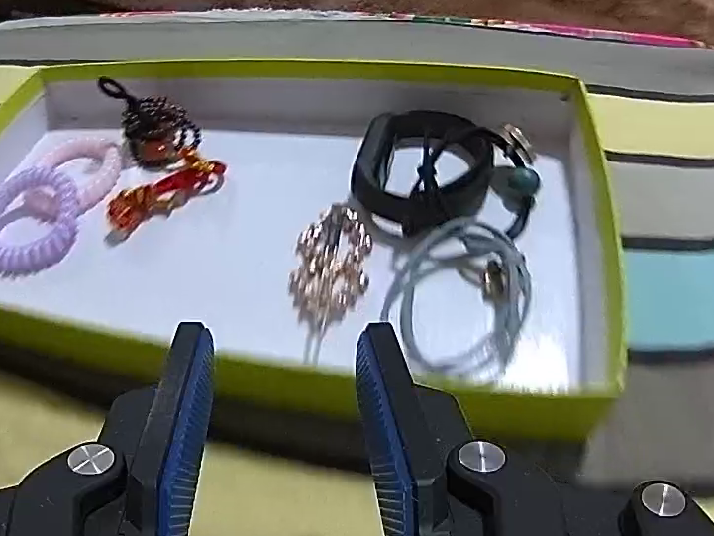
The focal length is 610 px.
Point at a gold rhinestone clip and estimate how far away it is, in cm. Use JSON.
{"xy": [332, 264], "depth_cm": 21.9}
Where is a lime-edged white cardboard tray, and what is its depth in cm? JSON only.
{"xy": [602, 179], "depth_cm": 19.1}
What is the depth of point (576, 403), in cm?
13.9
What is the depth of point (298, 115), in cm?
28.4
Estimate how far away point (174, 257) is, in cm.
23.6
